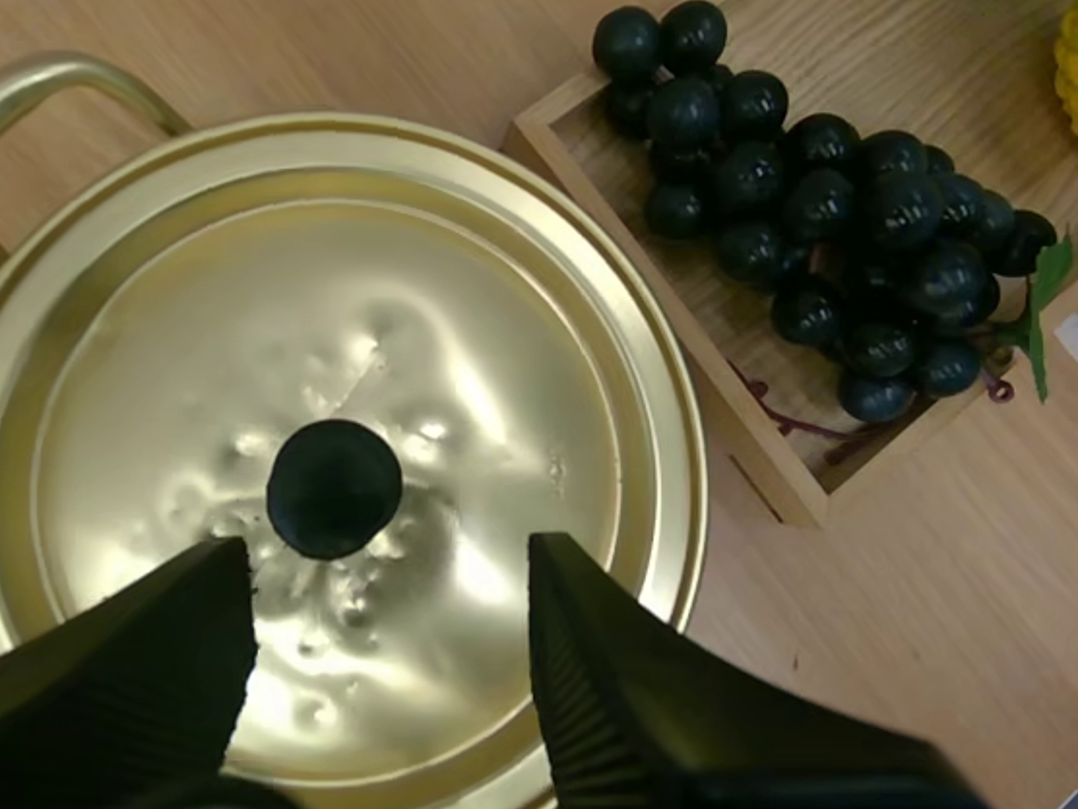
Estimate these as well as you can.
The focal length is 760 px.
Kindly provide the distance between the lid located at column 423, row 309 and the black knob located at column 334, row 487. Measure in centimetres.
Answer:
5.0 cm.
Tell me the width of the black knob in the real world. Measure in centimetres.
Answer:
3.0 cm.
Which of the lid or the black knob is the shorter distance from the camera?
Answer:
The black knob.
